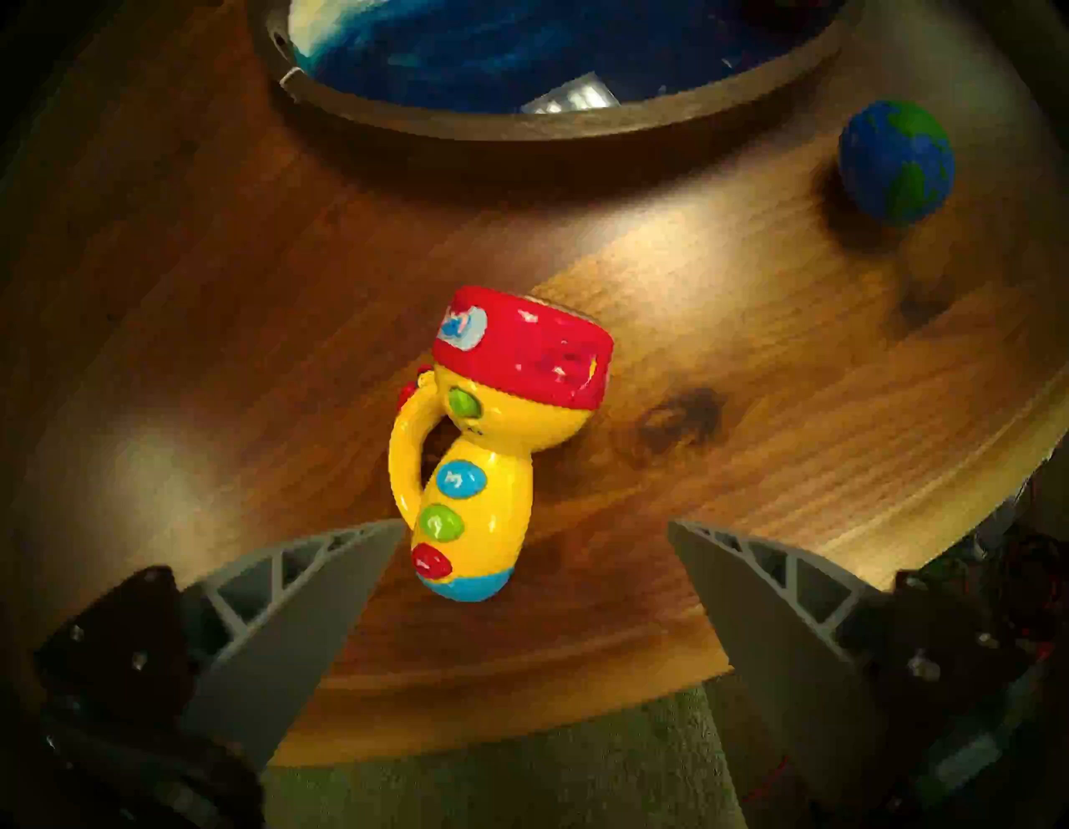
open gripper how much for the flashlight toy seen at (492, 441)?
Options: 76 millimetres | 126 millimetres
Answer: 76 millimetres
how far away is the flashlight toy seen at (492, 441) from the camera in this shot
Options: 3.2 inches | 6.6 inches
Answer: 6.6 inches
